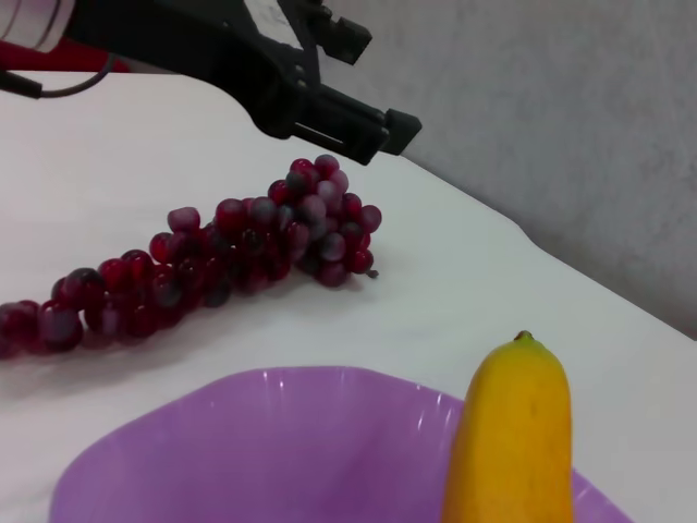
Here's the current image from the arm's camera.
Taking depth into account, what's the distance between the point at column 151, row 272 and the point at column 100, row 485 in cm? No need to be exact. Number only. 15
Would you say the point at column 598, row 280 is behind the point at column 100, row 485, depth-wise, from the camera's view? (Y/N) Y.
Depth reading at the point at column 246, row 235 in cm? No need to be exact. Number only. 37
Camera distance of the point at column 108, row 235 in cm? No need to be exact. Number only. 43
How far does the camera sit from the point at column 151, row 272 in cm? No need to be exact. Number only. 34
